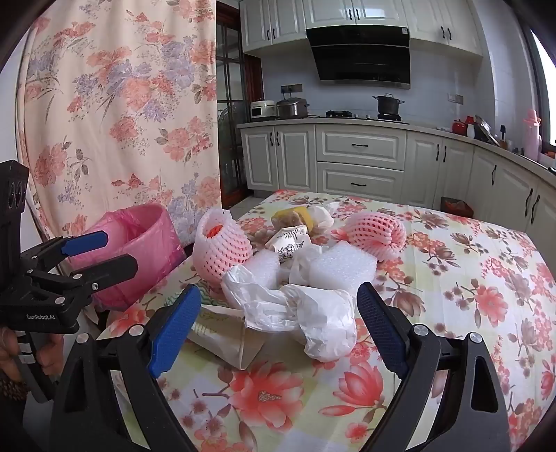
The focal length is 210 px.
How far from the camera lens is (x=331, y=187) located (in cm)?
177.7

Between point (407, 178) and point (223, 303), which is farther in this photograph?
point (407, 178)

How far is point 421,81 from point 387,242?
6.878 feet

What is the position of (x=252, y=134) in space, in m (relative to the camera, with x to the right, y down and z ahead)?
(-0.257, -0.902, 1.877)

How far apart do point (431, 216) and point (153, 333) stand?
1.812 ft

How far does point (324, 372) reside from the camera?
179 mm

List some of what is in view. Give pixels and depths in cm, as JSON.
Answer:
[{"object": "crumpled white plastic bag", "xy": [302, 313], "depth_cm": 18.6}]

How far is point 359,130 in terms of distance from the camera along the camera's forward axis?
143.5 centimetres

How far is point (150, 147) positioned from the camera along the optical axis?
513 mm

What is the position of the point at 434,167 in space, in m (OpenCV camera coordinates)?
(1.175, -0.471, 1.267)

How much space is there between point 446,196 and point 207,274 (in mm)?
1791

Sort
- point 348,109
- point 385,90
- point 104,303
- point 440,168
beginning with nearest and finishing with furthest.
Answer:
point 104,303 < point 440,168 < point 385,90 < point 348,109

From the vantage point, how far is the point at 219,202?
82.0 centimetres

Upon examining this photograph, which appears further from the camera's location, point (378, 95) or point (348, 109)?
point (348, 109)

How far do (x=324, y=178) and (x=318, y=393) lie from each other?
1755 mm

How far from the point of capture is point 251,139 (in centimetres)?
190.7

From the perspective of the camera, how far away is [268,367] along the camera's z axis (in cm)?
19.1

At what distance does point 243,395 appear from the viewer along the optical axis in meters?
0.163
